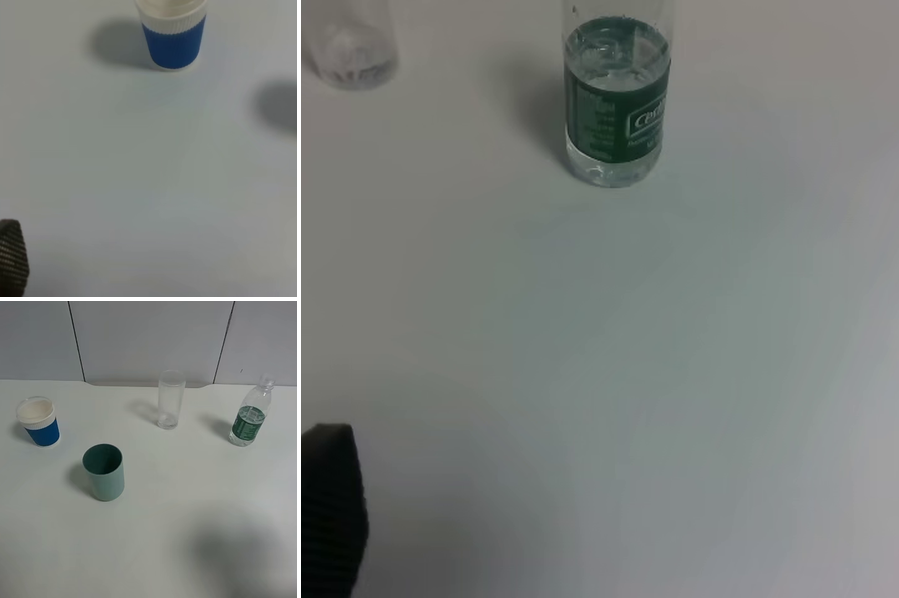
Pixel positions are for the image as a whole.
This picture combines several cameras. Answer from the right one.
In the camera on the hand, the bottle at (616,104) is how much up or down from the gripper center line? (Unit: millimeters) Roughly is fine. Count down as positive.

-20

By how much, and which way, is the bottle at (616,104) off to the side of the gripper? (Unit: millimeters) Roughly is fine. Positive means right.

-9

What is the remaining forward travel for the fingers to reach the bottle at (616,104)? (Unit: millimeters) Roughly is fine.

312

